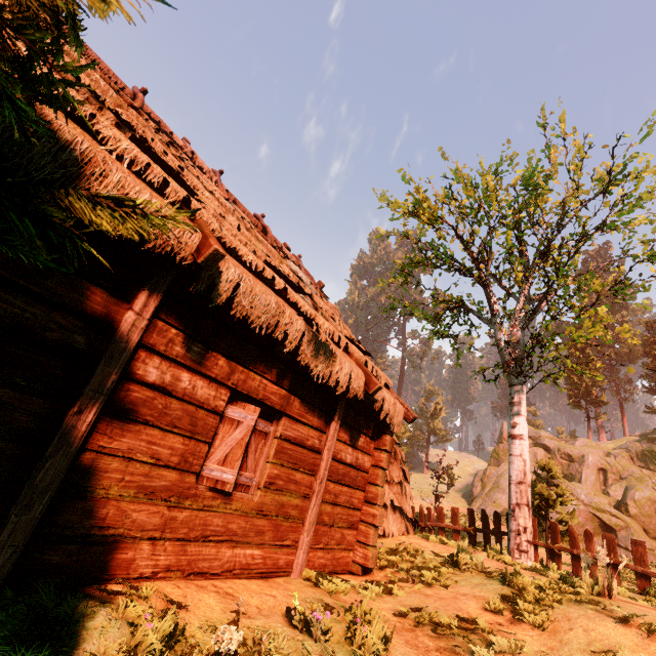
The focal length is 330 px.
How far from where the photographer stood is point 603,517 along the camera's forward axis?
23203 millimetres

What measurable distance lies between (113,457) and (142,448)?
28 cm

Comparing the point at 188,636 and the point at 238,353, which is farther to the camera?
the point at 238,353

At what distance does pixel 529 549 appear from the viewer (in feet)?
31.3

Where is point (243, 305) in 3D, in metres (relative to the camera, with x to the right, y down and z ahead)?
(-1.09, -0.28, 4.23)

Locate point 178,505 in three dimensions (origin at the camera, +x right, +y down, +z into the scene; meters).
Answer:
(-1.74, 2.07, 3.82)

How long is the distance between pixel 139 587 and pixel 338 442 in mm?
3794

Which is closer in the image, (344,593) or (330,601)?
(330,601)

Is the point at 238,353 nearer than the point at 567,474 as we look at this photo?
Yes

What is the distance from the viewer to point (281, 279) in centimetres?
560

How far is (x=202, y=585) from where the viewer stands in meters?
3.84

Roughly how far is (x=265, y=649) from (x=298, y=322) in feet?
12.0

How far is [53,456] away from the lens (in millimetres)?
2863

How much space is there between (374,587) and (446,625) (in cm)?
149

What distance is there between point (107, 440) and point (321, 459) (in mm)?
3587

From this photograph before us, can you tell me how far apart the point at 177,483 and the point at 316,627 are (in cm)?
210

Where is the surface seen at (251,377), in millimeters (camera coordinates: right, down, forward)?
(-1100, 716, 4727)

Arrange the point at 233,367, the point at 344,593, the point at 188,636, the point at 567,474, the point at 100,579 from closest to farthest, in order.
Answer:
the point at 188,636
the point at 100,579
the point at 233,367
the point at 344,593
the point at 567,474

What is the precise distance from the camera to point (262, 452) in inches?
198

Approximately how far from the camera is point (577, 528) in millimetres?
23281

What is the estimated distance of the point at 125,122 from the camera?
4.57 meters

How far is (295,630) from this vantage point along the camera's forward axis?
340 cm

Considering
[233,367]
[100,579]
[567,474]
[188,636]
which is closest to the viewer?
[188,636]
